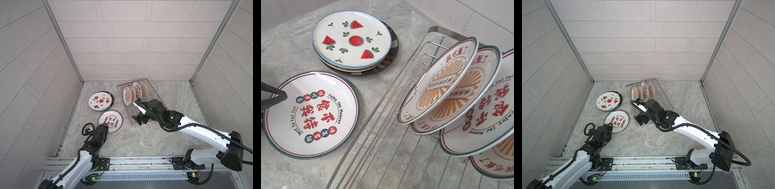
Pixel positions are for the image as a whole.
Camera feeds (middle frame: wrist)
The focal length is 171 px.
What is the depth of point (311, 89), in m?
0.406
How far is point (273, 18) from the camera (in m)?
0.569
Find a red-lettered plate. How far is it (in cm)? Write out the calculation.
Pixel: (313, 115)
Edge pixels: (289, 155), (337, 76)
Size in the image = √((337 − 289)² + (155 − 76)²) = 92 px
True size ≈ 19.2 cm
Distance from the camera = focal length × true size / size in the image = 171 × 19.2 / 92 = 35.7 cm
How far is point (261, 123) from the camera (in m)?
0.365
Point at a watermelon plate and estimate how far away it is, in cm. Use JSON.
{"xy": [351, 39], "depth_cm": 45.9}
